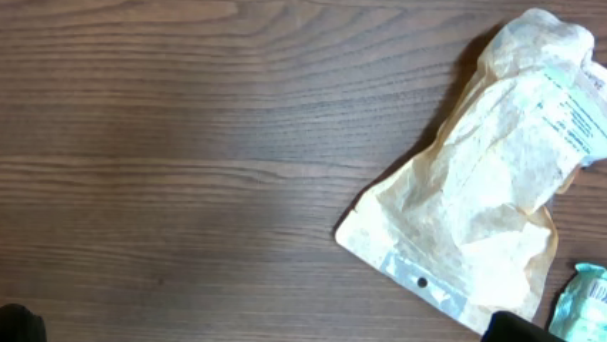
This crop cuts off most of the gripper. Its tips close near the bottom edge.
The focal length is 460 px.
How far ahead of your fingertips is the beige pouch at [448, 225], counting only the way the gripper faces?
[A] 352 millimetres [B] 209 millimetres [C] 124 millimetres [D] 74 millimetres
[B] 209 millimetres
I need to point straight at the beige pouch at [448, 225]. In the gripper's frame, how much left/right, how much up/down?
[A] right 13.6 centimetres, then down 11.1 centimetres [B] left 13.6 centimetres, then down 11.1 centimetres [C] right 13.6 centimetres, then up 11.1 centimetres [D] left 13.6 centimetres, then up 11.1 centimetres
[A] right 13.6 centimetres, then down 11.1 centimetres
